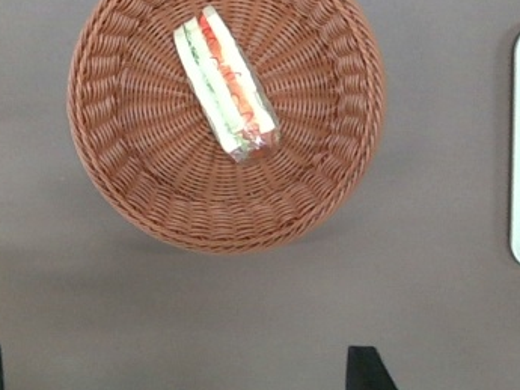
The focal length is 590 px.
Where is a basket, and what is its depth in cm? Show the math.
Pixel: (149, 151)
Opposite edges: (68, 94), (383, 94)
Size in the image = 383 − 68 = 315 px
True size ≈ 29.0 cm
Depth = focal length × true size / size in the image = 590 × 29.0 / 315 = 54.3 cm
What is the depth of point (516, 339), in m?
0.653
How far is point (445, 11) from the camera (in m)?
0.575
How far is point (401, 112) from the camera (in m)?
0.597
